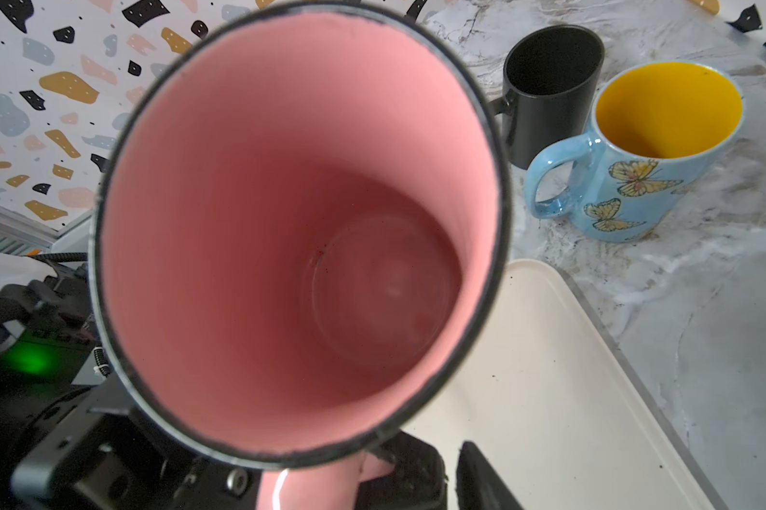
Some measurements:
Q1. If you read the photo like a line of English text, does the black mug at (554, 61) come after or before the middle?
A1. after

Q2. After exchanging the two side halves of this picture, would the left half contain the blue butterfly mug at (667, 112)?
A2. yes

